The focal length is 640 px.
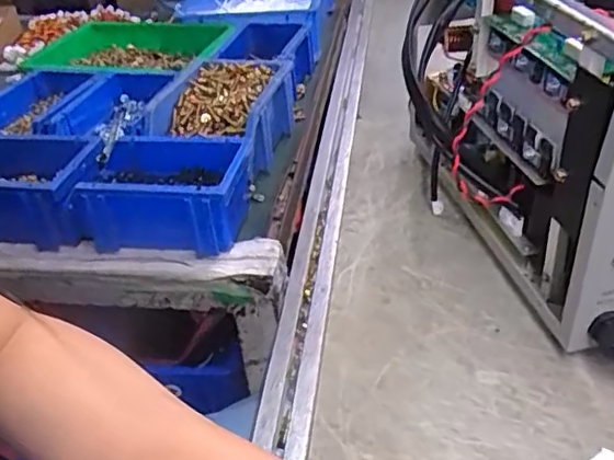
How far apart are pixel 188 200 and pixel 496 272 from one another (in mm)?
275

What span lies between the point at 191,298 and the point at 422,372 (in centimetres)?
21.4

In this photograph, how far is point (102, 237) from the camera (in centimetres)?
58.6

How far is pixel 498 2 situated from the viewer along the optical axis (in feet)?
1.686

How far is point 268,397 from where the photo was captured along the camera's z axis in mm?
470

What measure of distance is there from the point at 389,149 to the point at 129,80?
0.325 metres

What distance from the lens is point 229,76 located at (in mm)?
735

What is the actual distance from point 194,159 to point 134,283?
0.445ft

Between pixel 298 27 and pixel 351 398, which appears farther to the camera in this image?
pixel 298 27

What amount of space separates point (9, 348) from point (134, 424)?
0.083 m

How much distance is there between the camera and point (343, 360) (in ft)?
1.620

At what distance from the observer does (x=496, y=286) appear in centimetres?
54.6

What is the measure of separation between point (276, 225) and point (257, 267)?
0.076 meters

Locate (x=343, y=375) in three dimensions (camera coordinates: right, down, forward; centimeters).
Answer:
(2.8, 11.0, 48.3)

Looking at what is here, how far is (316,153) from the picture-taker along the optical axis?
0.777 meters

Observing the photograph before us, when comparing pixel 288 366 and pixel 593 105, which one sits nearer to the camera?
pixel 593 105

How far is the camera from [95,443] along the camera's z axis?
330 millimetres

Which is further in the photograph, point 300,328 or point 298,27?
point 298,27

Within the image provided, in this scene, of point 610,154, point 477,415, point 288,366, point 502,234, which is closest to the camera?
point 610,154

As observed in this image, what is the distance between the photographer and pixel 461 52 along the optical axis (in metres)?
0.635

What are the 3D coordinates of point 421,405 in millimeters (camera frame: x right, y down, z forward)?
(82, 125, 455)

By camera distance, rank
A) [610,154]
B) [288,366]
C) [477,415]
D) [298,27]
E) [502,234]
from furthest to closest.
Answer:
1. [298,27]
2. [502,234]
3. [288,366]
4. [477,415]
5. [610,154]

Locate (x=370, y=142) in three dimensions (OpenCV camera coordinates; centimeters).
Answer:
(7.7, -10.6, 77.7)
